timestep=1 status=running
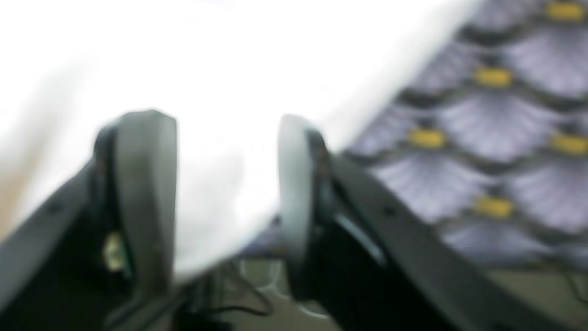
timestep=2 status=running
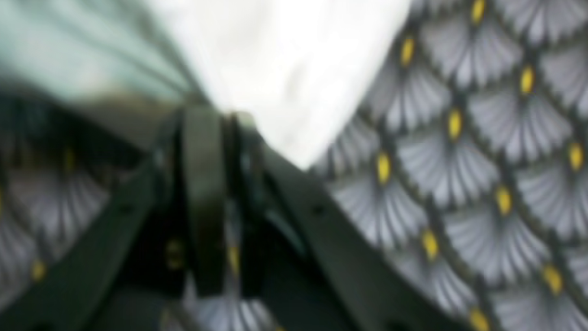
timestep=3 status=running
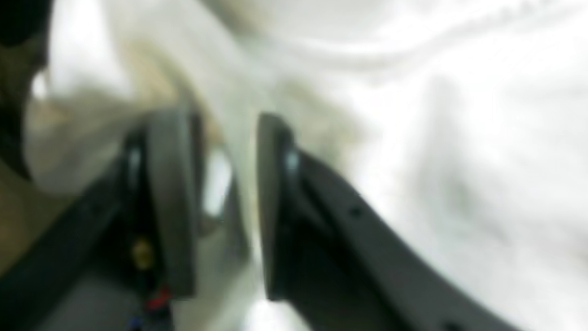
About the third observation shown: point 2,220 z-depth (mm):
934
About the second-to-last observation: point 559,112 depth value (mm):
156
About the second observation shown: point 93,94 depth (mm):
119
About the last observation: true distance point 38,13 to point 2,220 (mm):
510
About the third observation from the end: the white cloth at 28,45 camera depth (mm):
147
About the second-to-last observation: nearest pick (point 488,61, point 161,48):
point 161,48
